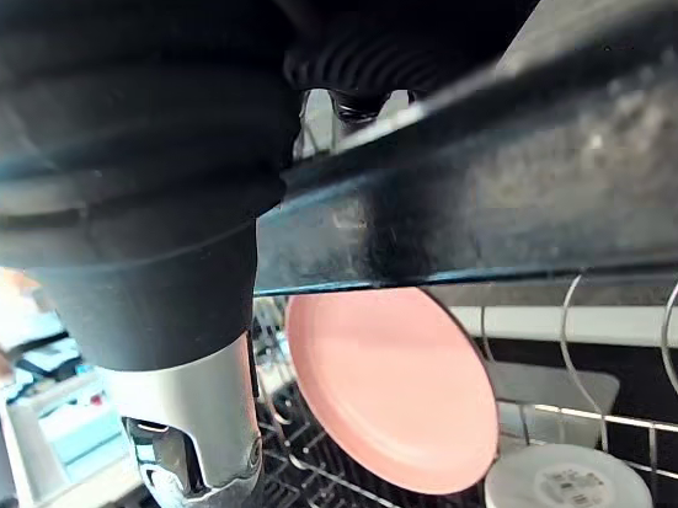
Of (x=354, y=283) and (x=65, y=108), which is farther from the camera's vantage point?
(x=354, y=283)

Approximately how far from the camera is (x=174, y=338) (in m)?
0.058

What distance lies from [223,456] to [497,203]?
68mm

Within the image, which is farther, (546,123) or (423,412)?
(423,412)

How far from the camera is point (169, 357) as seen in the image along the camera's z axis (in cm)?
5.9

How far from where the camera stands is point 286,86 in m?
0.055

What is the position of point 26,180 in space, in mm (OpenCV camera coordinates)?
(-36, -9, 41)

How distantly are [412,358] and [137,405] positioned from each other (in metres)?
0.244

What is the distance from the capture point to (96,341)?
57 millimetres

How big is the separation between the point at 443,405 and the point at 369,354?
0.068m

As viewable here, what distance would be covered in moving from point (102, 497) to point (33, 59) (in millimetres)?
587

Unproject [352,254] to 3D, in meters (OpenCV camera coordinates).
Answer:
(0.003, 0.000, 0.078)

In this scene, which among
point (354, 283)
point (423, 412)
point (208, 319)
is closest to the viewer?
point (208, 319)

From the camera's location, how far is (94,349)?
0.058 m

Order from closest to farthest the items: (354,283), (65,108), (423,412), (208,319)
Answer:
(65,108)
(208,319)
(354,283)
(423,412)

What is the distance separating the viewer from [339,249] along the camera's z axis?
79mm

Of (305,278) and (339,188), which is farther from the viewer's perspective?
(305,278)

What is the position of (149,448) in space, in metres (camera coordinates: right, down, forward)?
(-0.036, 0.037, 0.066)

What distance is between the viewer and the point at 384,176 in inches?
2.50

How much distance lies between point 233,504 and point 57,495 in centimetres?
59.8

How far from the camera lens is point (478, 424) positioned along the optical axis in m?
0.253

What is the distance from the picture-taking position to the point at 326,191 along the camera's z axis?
0.236 ft
